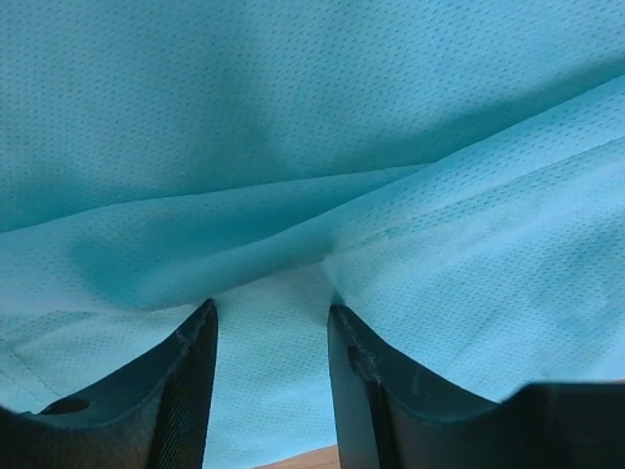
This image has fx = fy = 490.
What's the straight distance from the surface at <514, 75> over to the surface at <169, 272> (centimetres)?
Approx. 10.0cm.
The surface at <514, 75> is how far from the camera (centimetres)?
Approx. 11.4cm.
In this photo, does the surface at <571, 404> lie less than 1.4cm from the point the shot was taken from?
No.
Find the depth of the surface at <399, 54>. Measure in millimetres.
Approx. 110mm.
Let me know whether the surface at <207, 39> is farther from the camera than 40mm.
Yes.
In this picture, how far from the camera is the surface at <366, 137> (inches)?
Approx. 4.7in.
